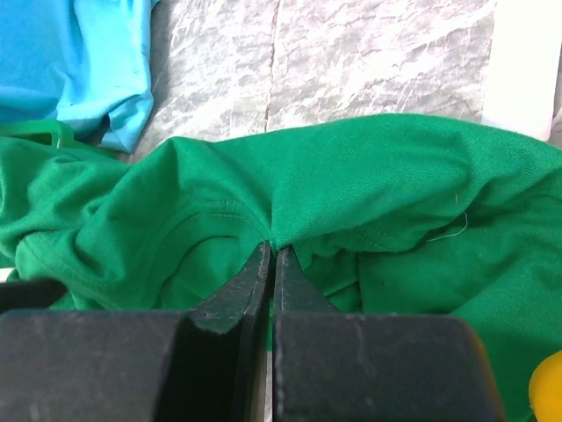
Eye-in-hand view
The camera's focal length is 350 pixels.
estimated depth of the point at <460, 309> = 15.6 cm
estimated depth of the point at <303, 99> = 24.4 cm
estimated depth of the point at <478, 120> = 19.3 cm
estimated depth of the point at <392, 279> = 18.5 cm
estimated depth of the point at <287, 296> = 8.7 cm
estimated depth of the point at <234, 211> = 17.9 cm
